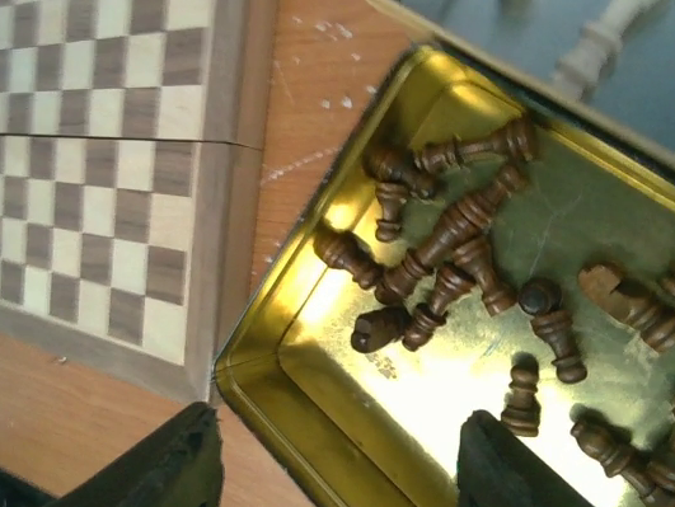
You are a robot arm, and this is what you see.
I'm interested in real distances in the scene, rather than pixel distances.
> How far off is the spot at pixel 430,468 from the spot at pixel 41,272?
27.9 centimeters
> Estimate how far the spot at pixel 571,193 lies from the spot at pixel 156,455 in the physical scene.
18.2 centimeters
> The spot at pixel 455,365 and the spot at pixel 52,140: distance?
28.7 centimeters
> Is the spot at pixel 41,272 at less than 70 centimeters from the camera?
Yes
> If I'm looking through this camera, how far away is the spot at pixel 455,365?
22.1 centimeters
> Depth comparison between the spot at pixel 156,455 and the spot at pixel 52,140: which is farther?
The spot at pixel 52,140
